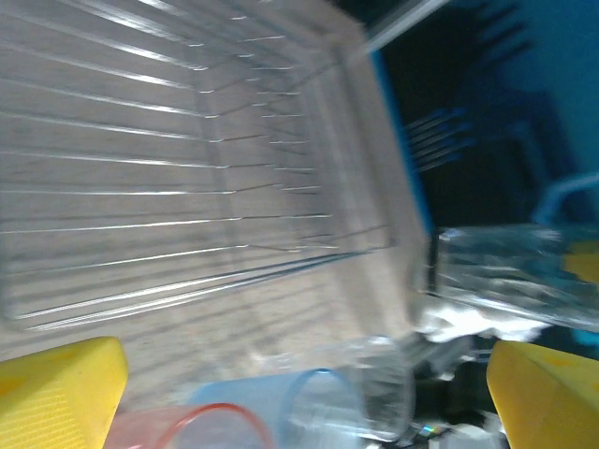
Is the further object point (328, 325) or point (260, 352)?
point (328, 325)

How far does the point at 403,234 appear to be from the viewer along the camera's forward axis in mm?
723

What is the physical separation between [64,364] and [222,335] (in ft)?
1.010

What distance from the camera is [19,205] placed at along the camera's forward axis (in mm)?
275

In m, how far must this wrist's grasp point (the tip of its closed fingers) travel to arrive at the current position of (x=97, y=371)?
0.049

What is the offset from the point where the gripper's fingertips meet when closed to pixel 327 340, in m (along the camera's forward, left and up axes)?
(0.384, -0.035, -0.119)

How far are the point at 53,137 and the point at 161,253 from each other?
133 millimetres

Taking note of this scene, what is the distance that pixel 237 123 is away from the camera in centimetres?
47.3

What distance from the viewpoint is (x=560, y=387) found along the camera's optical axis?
0.222 ft

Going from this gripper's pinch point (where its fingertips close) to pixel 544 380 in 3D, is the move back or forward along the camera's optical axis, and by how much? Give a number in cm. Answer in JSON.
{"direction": "back", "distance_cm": 2.1}

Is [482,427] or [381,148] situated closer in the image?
[482,427]

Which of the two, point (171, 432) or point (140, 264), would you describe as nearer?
point (171, 432)

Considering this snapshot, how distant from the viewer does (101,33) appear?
1.202ft

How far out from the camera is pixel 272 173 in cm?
49.5

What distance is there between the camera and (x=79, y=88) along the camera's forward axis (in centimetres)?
33.3

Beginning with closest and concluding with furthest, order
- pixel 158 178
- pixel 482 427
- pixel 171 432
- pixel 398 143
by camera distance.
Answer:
pixel 171 432, pixel 158 178, pixel 482 427, pixel 398 143

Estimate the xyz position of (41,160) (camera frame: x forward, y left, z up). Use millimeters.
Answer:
(294, 211, 52)

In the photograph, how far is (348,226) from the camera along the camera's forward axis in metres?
0.590

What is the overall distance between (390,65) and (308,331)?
2.415 ft

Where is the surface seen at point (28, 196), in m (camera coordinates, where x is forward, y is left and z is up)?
(0.281, 0.211, 0.021)

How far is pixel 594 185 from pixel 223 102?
666 millimetres

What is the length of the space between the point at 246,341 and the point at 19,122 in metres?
0.286

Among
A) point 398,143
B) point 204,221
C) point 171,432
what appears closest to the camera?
point 171,432

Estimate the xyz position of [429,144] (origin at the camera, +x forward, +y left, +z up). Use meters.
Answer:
(0.854, -0.305, 0.187)

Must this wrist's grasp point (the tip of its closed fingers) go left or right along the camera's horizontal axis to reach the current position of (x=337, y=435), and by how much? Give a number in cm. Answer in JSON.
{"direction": "right", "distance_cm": 2.6}

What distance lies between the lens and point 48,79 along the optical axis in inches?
12.44

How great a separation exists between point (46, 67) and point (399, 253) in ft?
1.924
